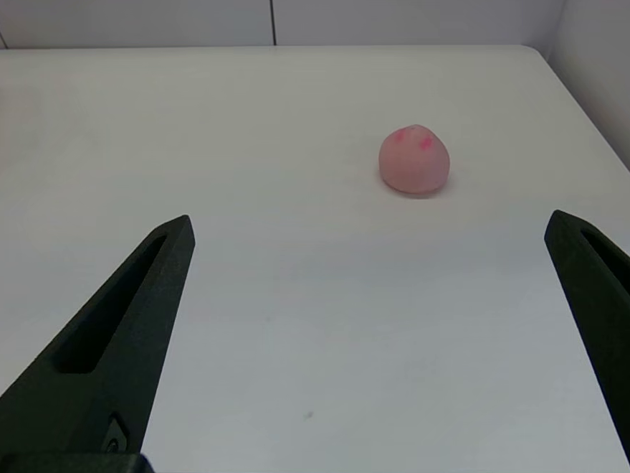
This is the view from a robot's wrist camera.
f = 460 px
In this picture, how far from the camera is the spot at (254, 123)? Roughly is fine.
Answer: 496 millimeters
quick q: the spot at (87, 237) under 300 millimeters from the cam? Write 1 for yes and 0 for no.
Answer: 0
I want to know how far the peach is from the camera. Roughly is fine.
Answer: 380 millimeters
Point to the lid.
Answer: No lid in view, so I can't say.
